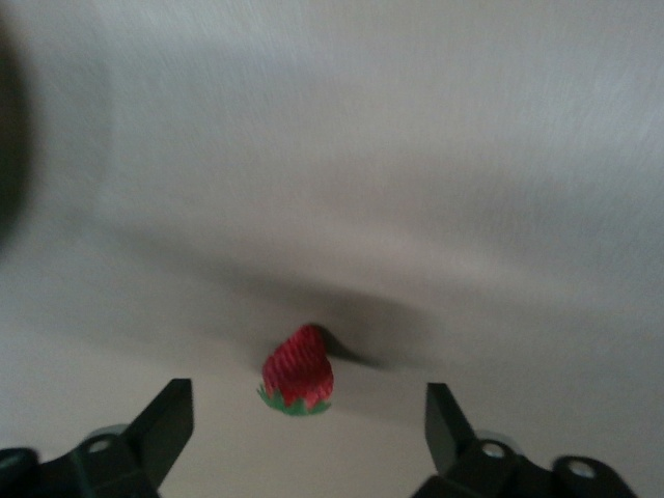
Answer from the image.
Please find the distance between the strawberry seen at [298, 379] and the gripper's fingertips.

1.2 centimetres

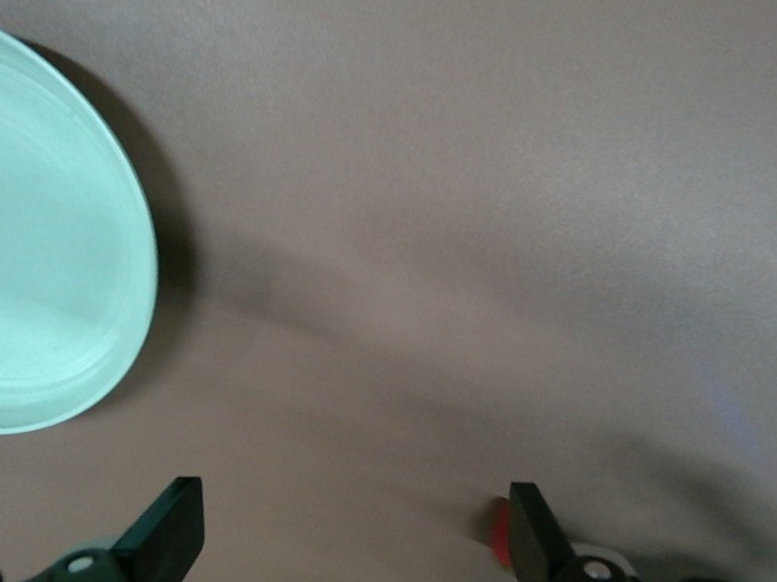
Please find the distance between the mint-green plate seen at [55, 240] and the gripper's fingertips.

20.5 centimetres

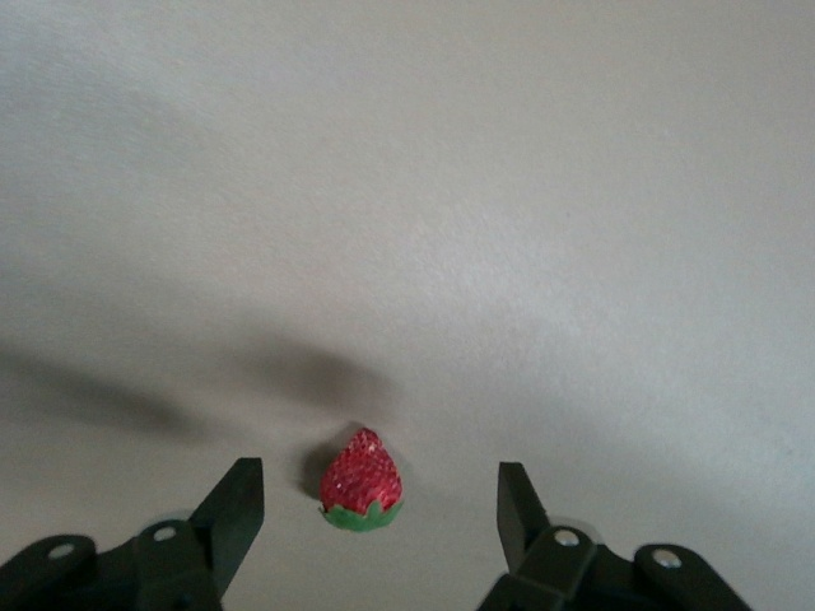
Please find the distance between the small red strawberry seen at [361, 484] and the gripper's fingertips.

1.9 centimetres

